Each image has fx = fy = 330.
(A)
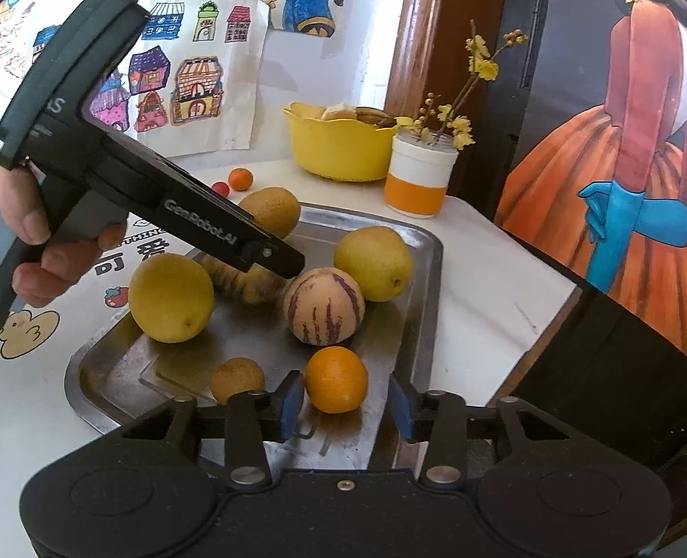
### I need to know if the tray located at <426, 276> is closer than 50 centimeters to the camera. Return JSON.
{"estimate": true}

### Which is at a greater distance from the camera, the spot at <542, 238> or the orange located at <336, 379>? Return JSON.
{"estimate": "spot at <542, 238>"}

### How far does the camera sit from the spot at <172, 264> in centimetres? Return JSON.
{"estimate_cm": 18.1}

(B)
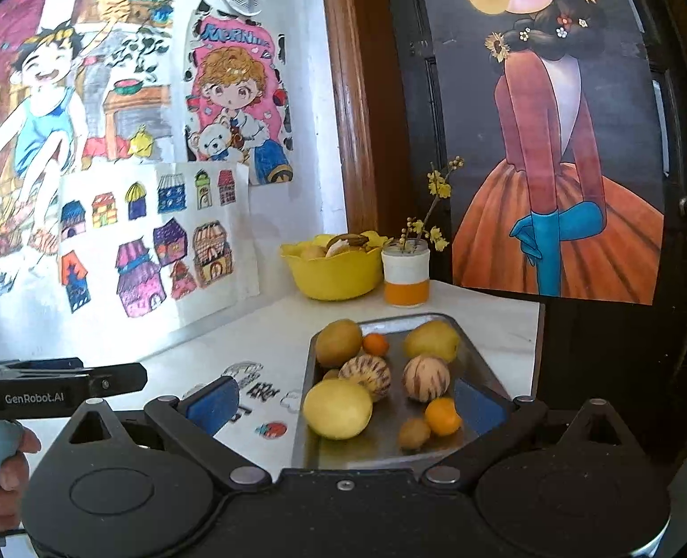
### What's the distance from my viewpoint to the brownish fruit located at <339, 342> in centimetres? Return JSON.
{"estimate_cm": 39.0}

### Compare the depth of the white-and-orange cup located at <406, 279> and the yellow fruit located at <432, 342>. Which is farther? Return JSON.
{"estimate": "white-and-orange cup"}

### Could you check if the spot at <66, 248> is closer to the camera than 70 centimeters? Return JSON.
{"estimate": true}

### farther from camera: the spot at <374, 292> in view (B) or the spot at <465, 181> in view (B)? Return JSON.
{"estimate": "spot at <465, 181> in view (B)"}

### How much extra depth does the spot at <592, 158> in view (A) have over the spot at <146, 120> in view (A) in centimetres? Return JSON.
{"estimate_cm": 11.1}

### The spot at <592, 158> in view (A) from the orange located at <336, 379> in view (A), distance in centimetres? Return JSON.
{"estimate_cm": 64.8}

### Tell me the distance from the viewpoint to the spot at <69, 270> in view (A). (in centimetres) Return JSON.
{"estimate_cm": 12.4}

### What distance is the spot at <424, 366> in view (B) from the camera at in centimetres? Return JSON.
{"estimate_cm": 31.2}

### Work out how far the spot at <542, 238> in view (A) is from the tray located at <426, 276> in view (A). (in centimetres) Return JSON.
{"estimate_cm": 49.5}

